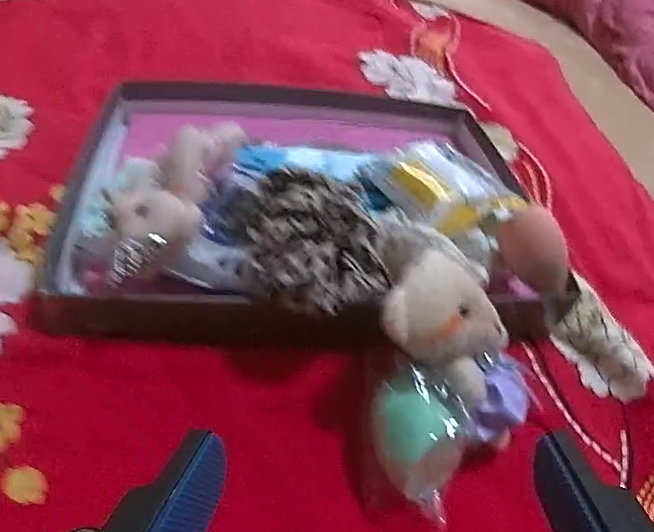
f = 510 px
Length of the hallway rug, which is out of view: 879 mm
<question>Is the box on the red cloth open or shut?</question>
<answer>Open</answer>
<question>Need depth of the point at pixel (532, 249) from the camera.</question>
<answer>10.8 inches.</answer>
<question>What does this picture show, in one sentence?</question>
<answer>It shows a gripper's view of a tray-like box of plush toys and plastic-wrapped things on a red flowered cloth.</answer>
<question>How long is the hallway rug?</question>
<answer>879 mm</answer>
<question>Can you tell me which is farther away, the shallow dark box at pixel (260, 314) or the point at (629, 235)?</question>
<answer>The point at (629, 235).</answer>
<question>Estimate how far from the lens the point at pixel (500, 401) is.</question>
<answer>8.9 inches.</answer>
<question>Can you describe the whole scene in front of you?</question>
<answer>A shallow, dark-rimmed box full of soft toys and wrapped items sits on a red cloth with white and yellow flower patterns. A pale plush toy with a purple part hangs at the front of the box, next to something round and green in clear plastic. The tips of my two gripper fingers show at the bottom corners.</answer>
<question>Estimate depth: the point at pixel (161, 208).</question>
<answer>9.0 inches.</answer>
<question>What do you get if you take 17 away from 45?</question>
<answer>Taking 17 away from 45 leaves 28.</answer>
